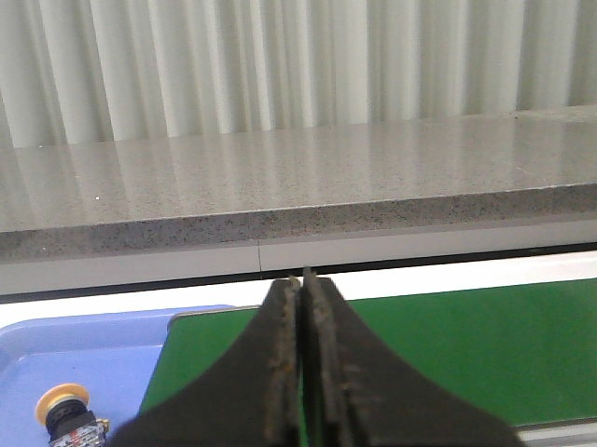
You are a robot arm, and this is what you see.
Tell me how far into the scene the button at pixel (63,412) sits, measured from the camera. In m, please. 0.343 meters.
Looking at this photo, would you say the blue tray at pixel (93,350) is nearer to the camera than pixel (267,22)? Yep.
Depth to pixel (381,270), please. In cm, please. 58.3 centimeters.
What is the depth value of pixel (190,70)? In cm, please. 103.6 centimeters.
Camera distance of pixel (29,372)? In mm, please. 441 millimeters.
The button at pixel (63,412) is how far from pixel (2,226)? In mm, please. 324 millimeters.
